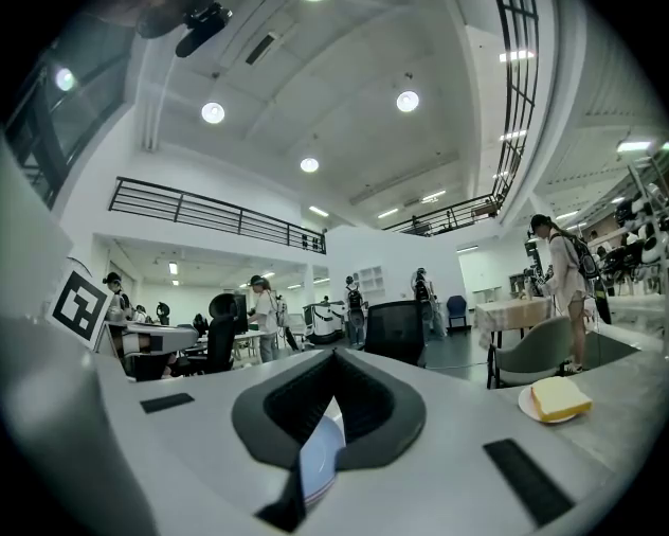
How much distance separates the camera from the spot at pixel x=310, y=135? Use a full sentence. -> From where the picture was taken, the spot at pixel x=310, y=135 is about 3.93m away.
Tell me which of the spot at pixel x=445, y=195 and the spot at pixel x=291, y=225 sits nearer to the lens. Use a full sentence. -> In the comparison between the spot at pixel x=445, y=195 and the spot at pixel x=291, y=225, the closer to the camera is the spot at pixel x=291, y=225.
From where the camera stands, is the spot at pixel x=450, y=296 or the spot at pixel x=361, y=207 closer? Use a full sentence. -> Of the two, the spot at pixel x=450, y=296 and the spot at pixel x=361, y=207, the one nearest the camera is the spot at pixel x=450, y=296.
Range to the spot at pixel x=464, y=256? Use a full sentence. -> The range from the camera to the spot at pixel x=464, y=256 is 4.57m.
